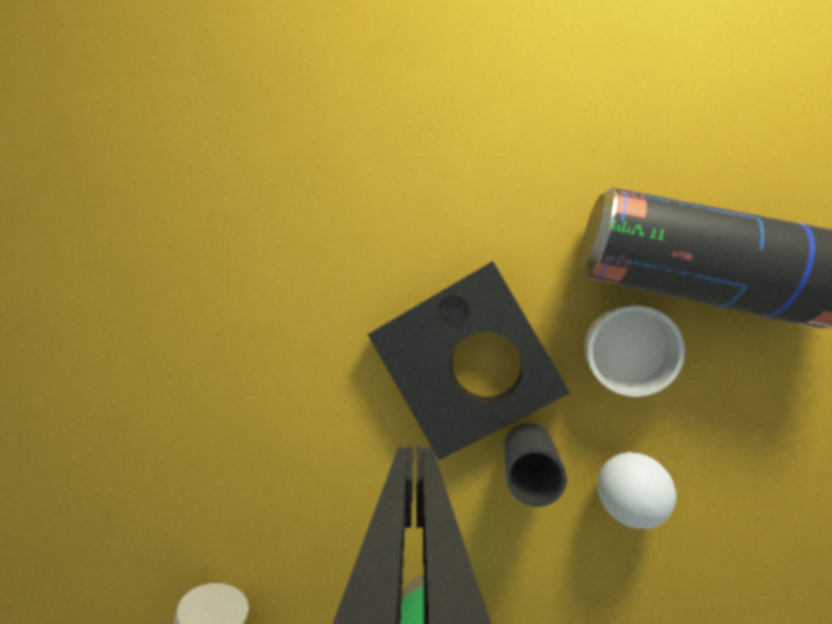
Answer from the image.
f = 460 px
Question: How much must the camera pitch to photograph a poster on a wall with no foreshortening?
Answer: 80 deg

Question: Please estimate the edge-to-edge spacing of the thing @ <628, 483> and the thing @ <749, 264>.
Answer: 0.10 metres

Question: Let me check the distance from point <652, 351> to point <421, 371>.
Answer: 0.15 metres

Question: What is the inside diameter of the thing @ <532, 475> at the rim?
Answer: 0.03 metres

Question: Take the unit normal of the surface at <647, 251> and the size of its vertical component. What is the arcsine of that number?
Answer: 73 deg

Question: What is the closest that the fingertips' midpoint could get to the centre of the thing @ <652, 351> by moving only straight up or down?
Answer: 0.11 metres

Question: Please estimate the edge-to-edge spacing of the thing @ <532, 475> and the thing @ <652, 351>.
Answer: 0.05 metres

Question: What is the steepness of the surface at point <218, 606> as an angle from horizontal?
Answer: 90 deg

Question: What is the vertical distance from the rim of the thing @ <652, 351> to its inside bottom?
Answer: 0.02 metres

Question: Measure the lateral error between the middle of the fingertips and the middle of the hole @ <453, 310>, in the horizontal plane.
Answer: 0.04 metres

